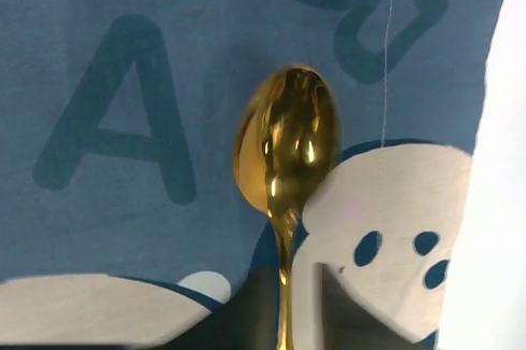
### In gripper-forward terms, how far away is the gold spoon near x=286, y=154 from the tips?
~1.7 centimetres.

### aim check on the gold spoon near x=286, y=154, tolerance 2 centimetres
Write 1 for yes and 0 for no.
0

